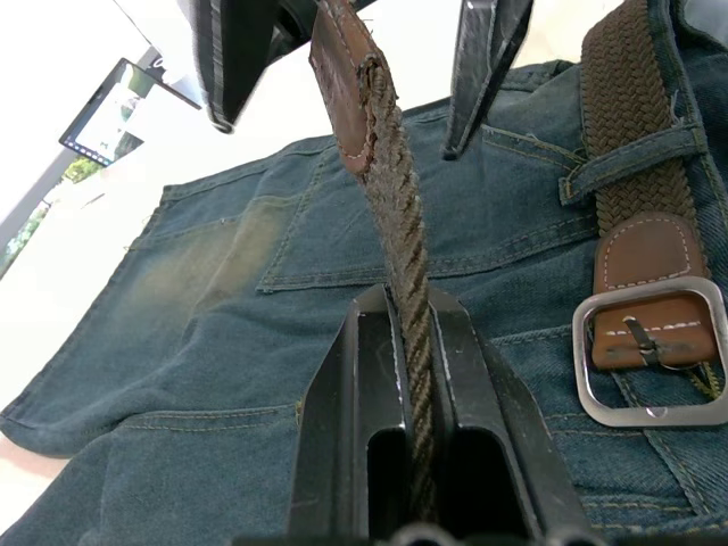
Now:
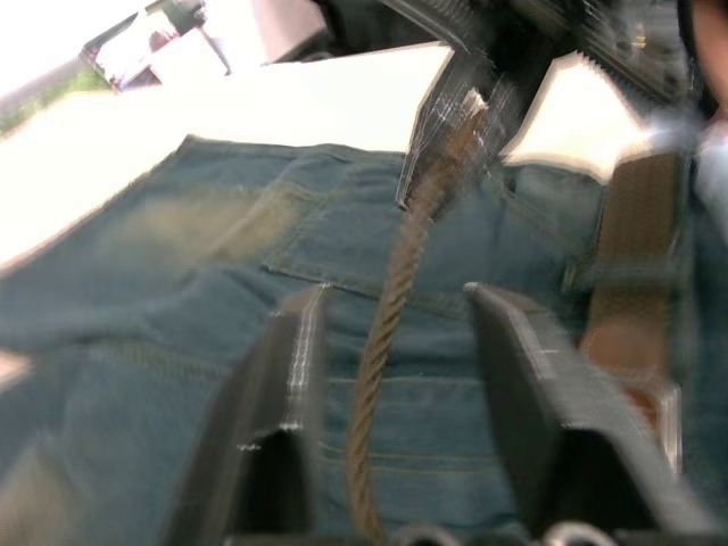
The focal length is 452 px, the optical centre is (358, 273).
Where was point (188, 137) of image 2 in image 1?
[166, 188]
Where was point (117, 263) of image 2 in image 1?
[129, 335]
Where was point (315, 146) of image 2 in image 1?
[282, 150]
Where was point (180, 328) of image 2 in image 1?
[191, 382]
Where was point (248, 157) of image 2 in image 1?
[224, 186]
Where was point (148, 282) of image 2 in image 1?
[157, 345]
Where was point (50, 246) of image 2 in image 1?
[72, 339]
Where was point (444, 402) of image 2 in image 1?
hidden
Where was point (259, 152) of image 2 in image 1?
[233, 177]
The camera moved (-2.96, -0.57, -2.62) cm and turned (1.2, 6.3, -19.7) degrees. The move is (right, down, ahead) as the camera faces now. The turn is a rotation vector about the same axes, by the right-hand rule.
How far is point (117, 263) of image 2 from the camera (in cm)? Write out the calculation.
Same point in image 1: (129, 335)
Lens distortion: small
Without the rotation = (129, 335) rotated by (-1.2, -6.3, 19.7) degrees = (53, 254)
Parallax in x = 53 - 117 = -64 px
Pixels from centre = 53 - 358 = -305 px
Depth = (focal length * move right - pixels from centre * move ahead) / parallax = (452 * (-2.96) - (-305) * (-2.62)) / (-64) = (-1337.92 - 799.1) / (-64) = -2137.02 / (-64) = 33.4 cm
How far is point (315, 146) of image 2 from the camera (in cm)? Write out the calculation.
Same point in image 1: (282, 150)
Lens distortion: small
Without the rotation = (282, 150) rotated by (-1.2, -6.3, 19.7) degrees = (277, 131)
Parallax in x = 277 - 315 = -38 px
Pixels from centre = 277 - 358 = -81 px
Depth = (focal length * move right - pixels from centre * move ahead) / parallax = (452 * (-2.96) - (-81) * (-2.62)) / (-38) = (-1337.92 - 212.22) / (-38) = -1550.14 / (-38) = 40.8 cm
